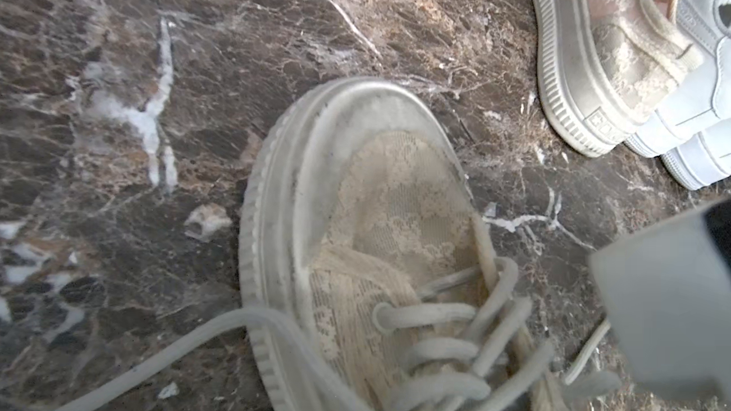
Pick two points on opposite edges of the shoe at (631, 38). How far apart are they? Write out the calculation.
Real size ≈ 9.7 cm
Endpoints: (538, 46), (684, 34)
Size in pixels = √((684 - 538)² + (46 - 34)²) = 146 px
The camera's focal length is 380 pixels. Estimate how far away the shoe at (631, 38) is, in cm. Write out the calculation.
Depth = focal length · real size / size in pixels = 380 · 9.7 / 146 = 25.2 cm
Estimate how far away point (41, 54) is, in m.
0.132
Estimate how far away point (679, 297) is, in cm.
6.1
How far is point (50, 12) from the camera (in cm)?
13.7
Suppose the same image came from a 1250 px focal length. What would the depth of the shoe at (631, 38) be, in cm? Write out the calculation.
Depth = focal length · real size / size in pixels = 1250 · 9.7 / 146 = 83.0 cm
